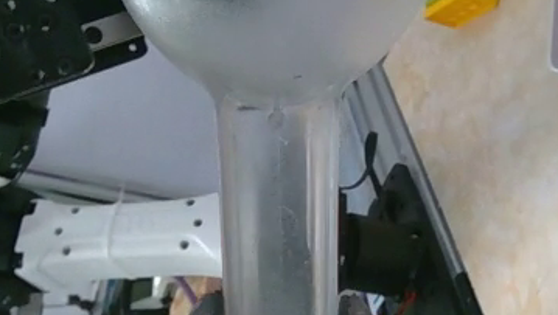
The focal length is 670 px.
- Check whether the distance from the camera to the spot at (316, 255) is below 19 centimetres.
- yes
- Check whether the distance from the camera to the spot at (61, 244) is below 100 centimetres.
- yes
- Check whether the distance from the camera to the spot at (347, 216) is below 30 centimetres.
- no
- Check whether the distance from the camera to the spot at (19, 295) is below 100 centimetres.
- yes
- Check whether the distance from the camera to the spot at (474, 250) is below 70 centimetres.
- yes
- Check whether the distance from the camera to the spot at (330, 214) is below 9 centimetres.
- no
